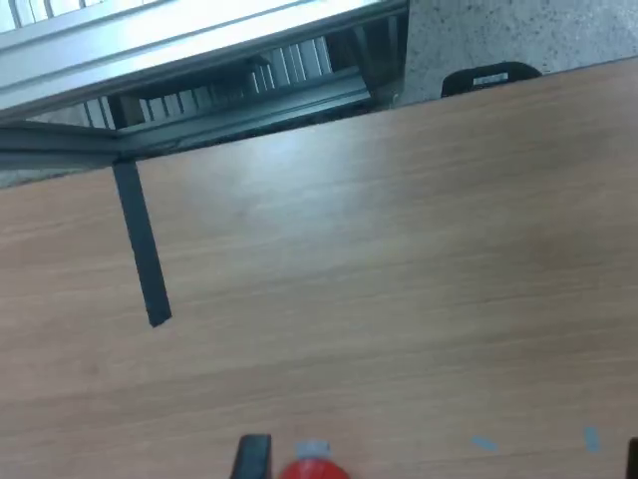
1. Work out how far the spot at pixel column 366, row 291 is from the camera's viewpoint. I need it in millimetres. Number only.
559
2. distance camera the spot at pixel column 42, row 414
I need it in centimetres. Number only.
62.0
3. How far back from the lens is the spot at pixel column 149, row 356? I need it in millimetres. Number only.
596
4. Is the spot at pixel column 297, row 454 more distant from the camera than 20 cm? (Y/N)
Y
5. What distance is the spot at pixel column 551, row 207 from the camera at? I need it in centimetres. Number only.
52.7
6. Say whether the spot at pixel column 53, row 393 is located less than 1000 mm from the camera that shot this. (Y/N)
Y
